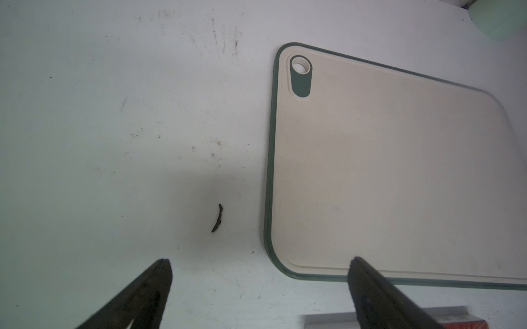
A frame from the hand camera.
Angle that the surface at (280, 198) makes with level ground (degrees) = 2
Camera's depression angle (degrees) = 69
